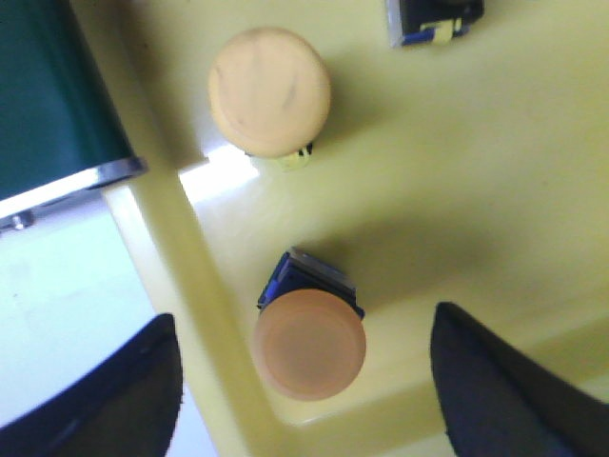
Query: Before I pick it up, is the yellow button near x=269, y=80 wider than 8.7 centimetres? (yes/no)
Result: No
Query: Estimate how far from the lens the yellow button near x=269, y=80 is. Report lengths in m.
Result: 0.144 metres
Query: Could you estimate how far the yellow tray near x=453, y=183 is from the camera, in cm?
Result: 22.3 centimetres
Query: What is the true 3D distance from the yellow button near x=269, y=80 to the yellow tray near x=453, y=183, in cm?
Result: 11.7 centimetres
